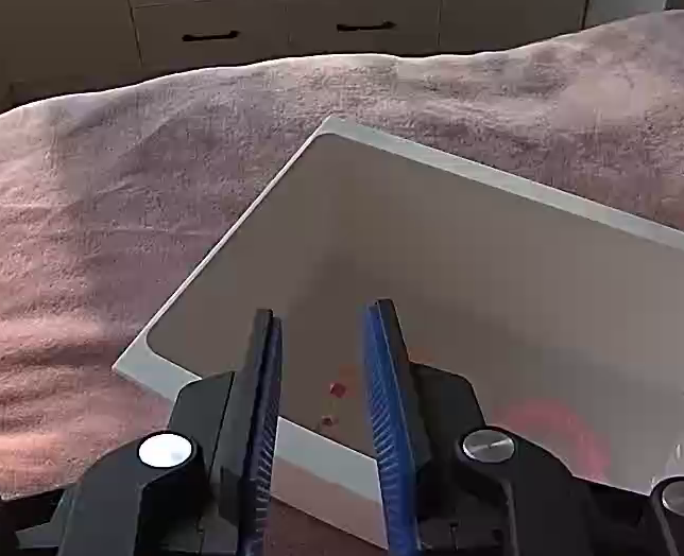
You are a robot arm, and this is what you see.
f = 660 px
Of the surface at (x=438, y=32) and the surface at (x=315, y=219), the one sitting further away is the surface at (x=438, y=32).
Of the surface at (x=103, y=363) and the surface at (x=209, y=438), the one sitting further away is the surface at (x=103, y=363).
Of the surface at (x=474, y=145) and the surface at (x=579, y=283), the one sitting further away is the surface at (x=474, y=145).
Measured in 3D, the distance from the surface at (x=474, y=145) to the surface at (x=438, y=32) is 43.5in.
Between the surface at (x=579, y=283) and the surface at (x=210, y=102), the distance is 11.9in.
